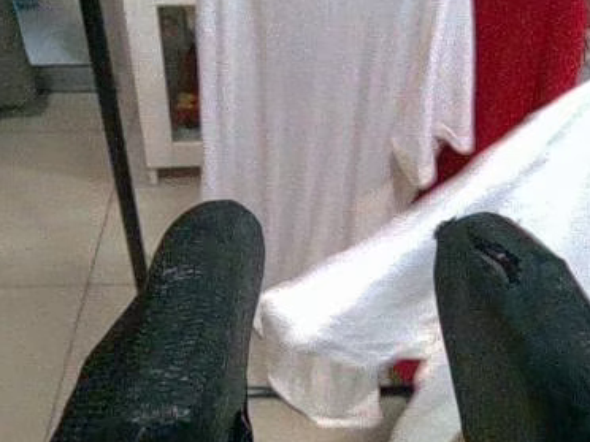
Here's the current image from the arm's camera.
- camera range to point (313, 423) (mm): 969
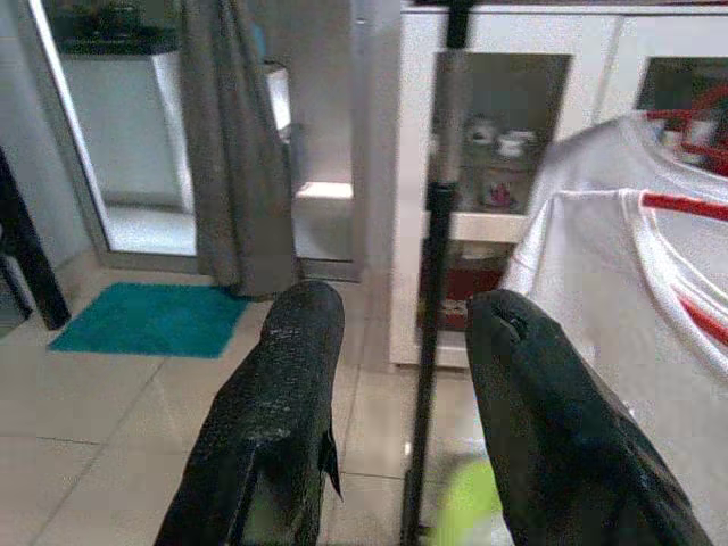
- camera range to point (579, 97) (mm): 811
